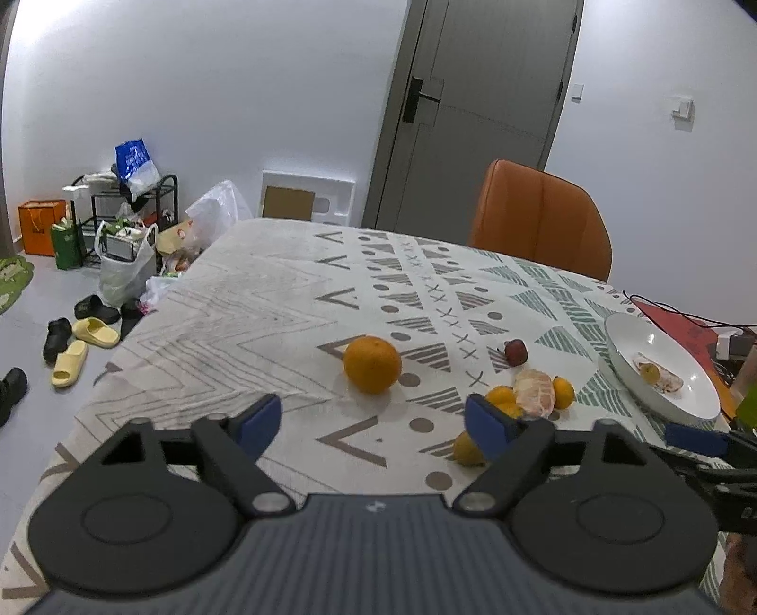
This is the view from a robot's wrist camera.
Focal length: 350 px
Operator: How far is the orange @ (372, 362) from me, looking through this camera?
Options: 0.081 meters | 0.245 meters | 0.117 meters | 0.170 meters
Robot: 0.245 meters
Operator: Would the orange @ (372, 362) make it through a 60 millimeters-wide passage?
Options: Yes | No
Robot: Yes
